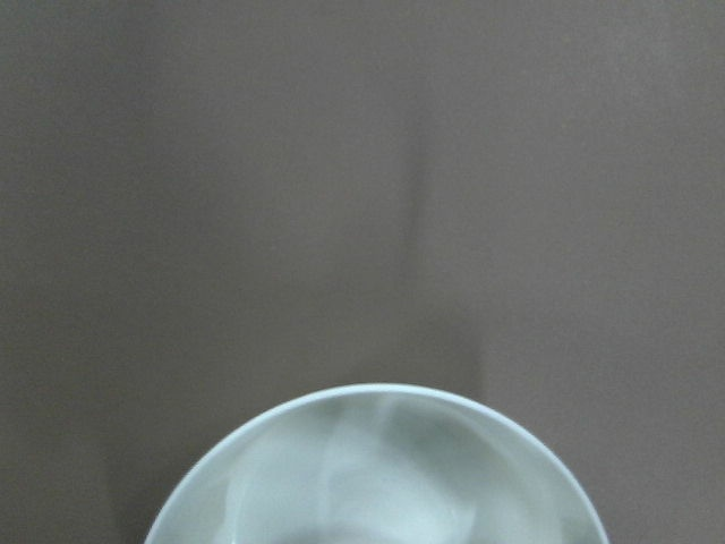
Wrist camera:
Operator: Quick one: depth of the surface at x=122, y=217? Answer in inches. Answer in JSON.
Robot: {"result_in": 6.6}
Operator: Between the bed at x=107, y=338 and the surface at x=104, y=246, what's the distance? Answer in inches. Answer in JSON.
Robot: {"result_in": null}
Operator: I want to know how far the bowl at x=375, y=452 is from the camera. Answer in inches. Answer in JSON.
Robot: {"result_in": 6.6}
Operator: How much distance separates the camera from the surface at x=62, y=112? Answer in inches. Answer in JSON.
Robot: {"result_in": 6.6}
